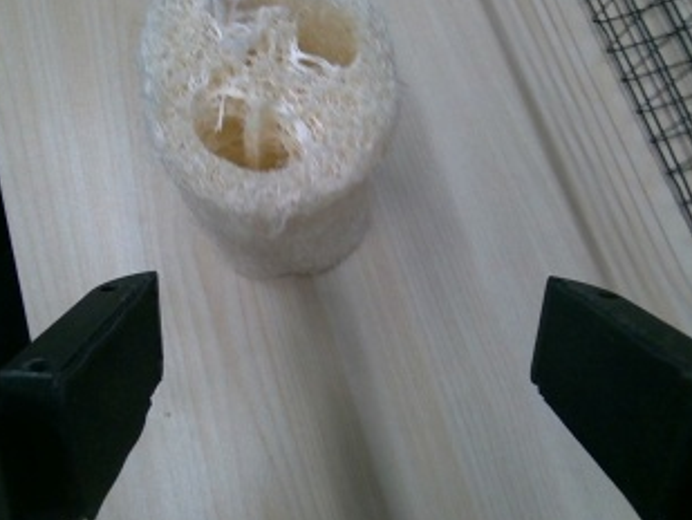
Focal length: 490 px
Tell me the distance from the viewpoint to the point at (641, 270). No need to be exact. 0.19 m
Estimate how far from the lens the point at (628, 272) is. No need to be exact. 0.19 m
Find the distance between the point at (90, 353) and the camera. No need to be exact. 0.07 m
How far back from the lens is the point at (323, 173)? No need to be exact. 0.11 m
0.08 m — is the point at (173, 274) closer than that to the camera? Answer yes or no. no
